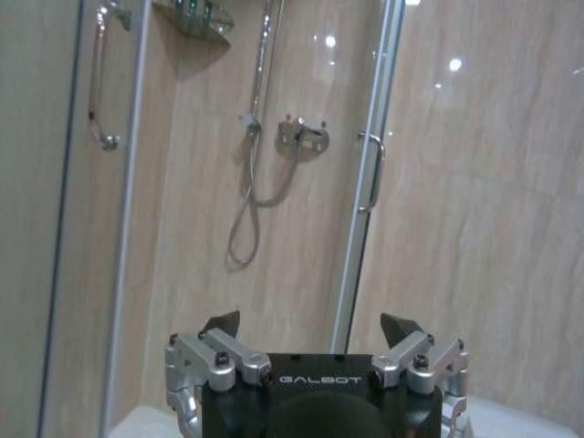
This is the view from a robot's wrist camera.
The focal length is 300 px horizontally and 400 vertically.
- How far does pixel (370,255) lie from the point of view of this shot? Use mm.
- 1197 millimeters
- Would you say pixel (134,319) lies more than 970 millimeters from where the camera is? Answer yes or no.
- Yes
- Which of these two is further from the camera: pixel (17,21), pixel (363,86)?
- Pixel (363,86)
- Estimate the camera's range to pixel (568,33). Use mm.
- 1102 millimeters
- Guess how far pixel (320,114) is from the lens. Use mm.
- 1222 millimeters
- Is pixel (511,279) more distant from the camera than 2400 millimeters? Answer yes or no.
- No
